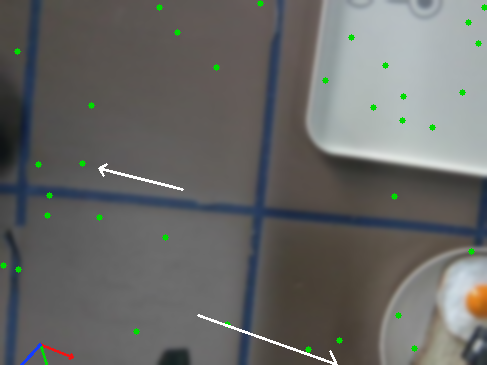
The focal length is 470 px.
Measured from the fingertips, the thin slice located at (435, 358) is 0.38 m away.
